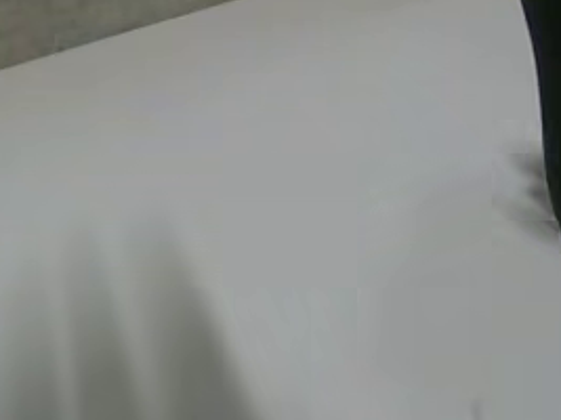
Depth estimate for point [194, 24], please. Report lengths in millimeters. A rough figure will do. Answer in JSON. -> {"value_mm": 655}
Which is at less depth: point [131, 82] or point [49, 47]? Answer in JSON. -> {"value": "point [131, 82]"}
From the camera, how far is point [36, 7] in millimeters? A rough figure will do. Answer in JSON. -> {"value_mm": 642}
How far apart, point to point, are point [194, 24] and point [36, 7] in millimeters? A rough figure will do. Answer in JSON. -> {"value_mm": 128}
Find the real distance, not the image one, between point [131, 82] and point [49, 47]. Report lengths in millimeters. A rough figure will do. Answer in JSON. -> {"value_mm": 130}
